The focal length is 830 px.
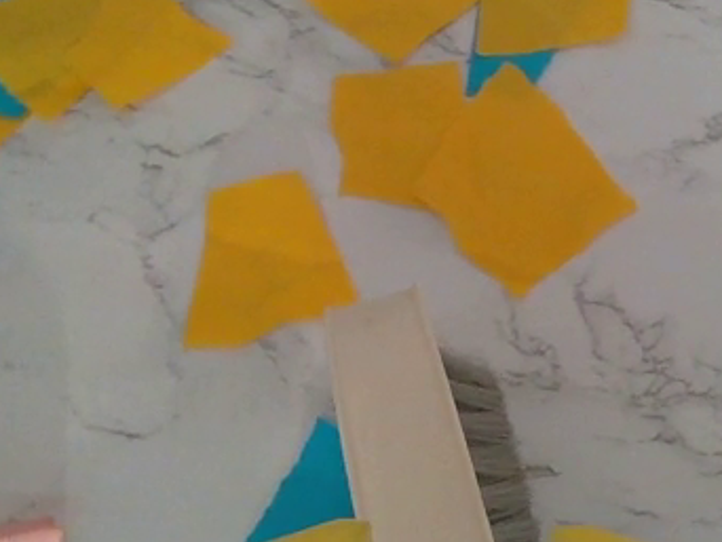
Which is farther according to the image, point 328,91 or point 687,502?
point 328,91

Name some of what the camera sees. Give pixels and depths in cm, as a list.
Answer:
- cream brush [412, 450]: 14.9 cm

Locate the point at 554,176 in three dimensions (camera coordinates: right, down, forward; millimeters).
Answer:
(65, -32, 274)

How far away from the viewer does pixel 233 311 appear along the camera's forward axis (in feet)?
0.858

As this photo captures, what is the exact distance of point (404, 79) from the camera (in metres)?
0.289

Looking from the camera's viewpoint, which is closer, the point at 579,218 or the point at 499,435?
the point at 499,435

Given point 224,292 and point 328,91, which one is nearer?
point 224,292

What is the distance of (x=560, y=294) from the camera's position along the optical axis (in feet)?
0.849

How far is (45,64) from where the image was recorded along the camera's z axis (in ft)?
0.960

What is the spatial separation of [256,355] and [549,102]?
131mm

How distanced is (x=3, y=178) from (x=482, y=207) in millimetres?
155

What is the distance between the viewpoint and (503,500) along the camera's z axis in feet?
0.769

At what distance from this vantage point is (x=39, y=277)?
0.880 feet

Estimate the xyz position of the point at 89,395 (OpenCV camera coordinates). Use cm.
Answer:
(-7.8, 3.6, 25.4)

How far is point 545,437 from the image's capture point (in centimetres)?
24.3

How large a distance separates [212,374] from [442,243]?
0.266 ft

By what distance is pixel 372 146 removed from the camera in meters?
0.280

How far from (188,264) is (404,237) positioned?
6.8 cm
